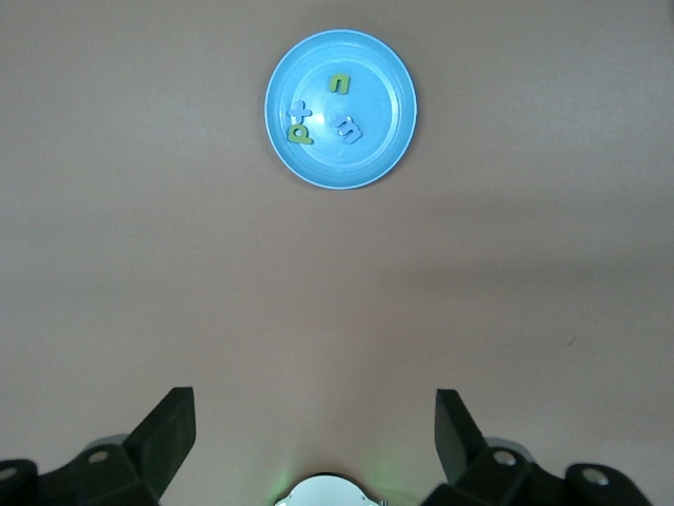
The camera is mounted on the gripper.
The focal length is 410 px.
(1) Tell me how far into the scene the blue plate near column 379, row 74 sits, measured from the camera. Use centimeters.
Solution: 53.3 cm
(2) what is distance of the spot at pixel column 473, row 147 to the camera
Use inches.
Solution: 21.9 in
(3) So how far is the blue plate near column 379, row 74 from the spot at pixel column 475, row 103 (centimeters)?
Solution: 13.4 cm
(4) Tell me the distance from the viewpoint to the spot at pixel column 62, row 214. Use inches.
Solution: 24.0 in
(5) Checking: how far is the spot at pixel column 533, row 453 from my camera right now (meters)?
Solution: 0.662 m
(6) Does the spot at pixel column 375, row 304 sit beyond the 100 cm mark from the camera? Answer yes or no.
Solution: no
